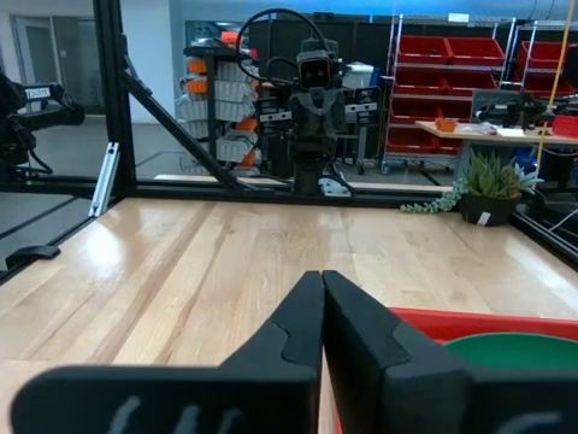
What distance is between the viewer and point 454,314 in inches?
15.23

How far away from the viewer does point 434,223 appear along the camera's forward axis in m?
0.69

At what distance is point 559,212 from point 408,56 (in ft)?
6.16

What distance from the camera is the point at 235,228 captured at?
63.9 cm

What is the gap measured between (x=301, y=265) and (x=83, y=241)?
32.4 centimetres

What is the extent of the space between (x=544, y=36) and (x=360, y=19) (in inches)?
68.41

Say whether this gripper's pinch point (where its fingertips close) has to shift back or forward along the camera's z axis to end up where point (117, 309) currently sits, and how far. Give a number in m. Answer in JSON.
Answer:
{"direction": "forward", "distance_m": 0.298}

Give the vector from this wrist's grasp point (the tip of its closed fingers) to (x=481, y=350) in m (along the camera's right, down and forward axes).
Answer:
(0.149, 0.090, 0.210)

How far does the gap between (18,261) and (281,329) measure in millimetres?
559

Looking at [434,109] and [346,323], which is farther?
[434,109]

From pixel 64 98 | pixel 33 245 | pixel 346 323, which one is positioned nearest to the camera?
pixel 346 323

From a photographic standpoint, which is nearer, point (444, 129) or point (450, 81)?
point (444, 129)

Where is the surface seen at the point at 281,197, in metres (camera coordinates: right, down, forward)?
(-0.016, -0.039, 0.764)

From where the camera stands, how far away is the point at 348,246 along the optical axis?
0.59 metres

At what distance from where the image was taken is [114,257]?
1.715 feet

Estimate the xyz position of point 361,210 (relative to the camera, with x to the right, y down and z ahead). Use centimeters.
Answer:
(13.8, -1.3, 74.6)

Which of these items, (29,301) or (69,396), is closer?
(69,396)

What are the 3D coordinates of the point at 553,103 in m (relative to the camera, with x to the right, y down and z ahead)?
(1.830, -0.789, 2.709)

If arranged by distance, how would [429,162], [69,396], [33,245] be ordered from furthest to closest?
[429,162] > [33,245] > [69,396]

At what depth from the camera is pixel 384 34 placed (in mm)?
3711

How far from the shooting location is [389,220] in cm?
70.0

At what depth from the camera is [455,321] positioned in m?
0.38

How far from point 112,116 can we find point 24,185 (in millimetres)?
250

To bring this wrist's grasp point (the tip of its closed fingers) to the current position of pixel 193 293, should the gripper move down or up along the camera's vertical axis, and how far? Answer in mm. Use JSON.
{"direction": "down", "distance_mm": 69}

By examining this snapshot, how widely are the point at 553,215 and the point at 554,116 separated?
30.79 inches

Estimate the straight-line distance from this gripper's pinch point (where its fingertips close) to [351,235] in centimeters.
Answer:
52.6

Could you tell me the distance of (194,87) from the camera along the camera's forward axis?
8.619 ft
